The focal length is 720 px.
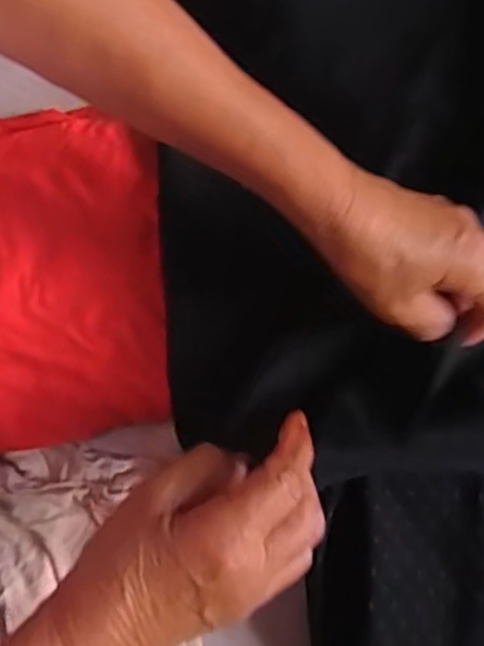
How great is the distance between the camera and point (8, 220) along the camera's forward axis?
0.464 meters

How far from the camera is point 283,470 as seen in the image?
0.319m

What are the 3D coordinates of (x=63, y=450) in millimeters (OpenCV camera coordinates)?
(-107, 72, 462)

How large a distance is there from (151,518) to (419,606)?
0.172m

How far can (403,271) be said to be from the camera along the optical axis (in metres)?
0.325

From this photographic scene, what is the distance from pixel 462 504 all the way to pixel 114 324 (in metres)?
0.232

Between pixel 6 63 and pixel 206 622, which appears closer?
pixel 206 622

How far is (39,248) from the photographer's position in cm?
46.5

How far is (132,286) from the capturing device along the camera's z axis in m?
0.465

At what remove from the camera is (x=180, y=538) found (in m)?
0.311

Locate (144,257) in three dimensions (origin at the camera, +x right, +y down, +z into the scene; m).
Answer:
(-0.062, -0.045, 0.465)

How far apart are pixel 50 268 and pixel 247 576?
239mm

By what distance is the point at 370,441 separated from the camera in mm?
379

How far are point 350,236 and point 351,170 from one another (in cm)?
3.2

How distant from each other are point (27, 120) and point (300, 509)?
300 mm

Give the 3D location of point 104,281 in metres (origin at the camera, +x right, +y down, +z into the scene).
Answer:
(-0.087, -0.030, 0.466)

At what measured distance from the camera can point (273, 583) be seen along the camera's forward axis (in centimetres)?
32.9

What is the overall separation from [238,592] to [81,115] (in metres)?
0.299

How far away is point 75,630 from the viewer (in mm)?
311
